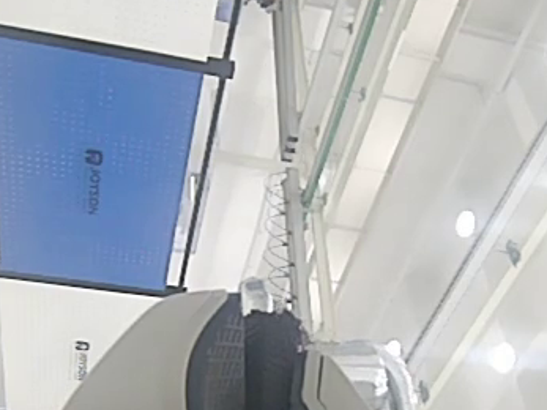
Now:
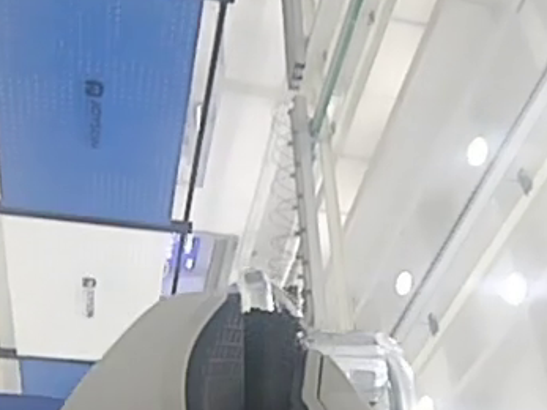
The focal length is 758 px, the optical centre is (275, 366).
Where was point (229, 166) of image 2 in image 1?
[222, 234]
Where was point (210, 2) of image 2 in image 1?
[209, 77]
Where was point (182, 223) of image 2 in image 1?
[176, 288]
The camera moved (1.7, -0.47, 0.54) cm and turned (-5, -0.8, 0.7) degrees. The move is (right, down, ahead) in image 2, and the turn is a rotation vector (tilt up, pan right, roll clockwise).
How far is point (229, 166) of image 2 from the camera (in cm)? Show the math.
Same point in image 1: (222, 234)
Lens distortion: small
Without the rotation = (222, 234) rotated by (5, 0.8, -0.7) degrees = (230, 165)
Shift in x = 230 − 229 = 1 px, too small to triangulate
Depth ≈ 670.8 cm
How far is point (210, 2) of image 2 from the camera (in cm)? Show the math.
Same point in image 1: (209, 77)
Lens distortion: small
Without the rotation = (209, 77) rotated by (5, 0.8, -0.7) degrees = (213, 0)
Shift in x = 213 − 210 = 3 px, too small to triangulate
Depth ≈ 305.8 cm
